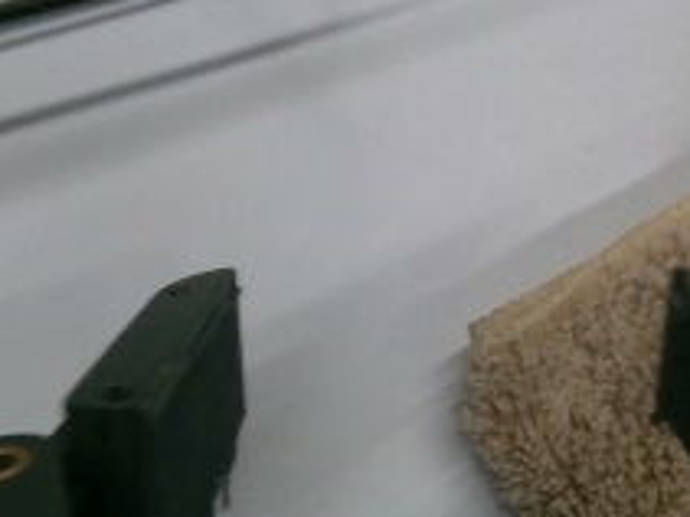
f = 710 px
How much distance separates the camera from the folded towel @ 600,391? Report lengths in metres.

About 0.130 metres.

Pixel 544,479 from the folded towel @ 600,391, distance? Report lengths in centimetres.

About 2.0 centimetres.

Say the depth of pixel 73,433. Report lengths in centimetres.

About 6.7 centimetres.

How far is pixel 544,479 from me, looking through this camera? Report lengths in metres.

About 0.127 metres.

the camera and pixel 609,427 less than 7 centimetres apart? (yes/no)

No.

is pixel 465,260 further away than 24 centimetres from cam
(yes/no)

No.

